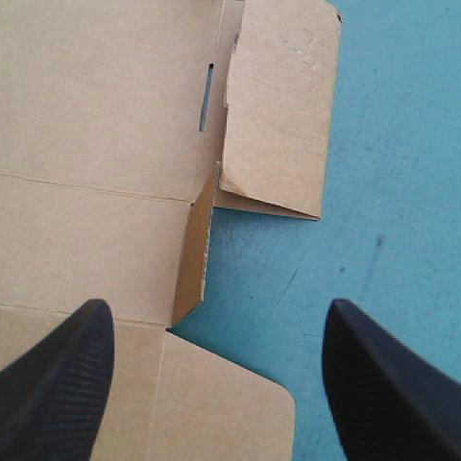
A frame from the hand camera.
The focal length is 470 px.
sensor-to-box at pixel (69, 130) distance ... 15.2 in.
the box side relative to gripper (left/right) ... Left.
